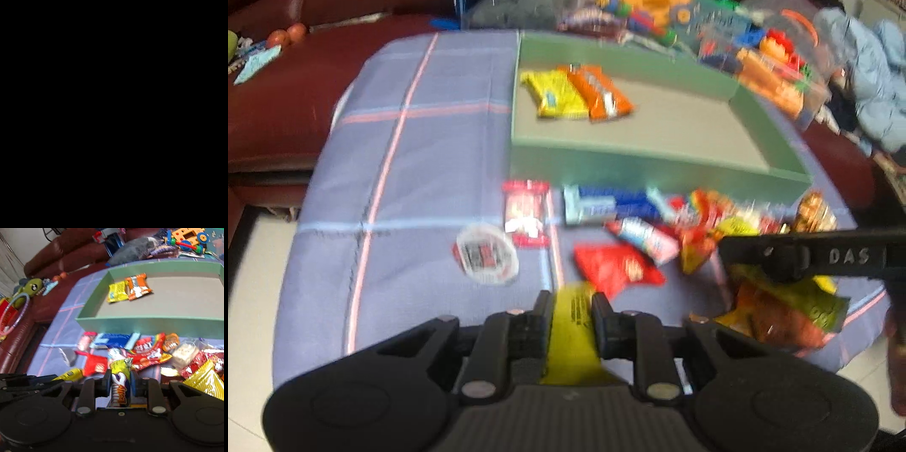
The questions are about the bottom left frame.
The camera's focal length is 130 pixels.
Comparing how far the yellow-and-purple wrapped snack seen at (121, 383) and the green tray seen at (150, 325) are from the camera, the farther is the green tray.
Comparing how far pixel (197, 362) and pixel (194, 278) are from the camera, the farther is pixel (194, 278).
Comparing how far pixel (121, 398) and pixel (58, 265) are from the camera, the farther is pixel (58, 265).
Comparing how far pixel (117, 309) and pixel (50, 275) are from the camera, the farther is pixel (50, 275).
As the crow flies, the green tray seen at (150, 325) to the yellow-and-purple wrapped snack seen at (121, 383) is 14.2 cm.
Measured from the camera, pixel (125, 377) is 12.1 cm away.
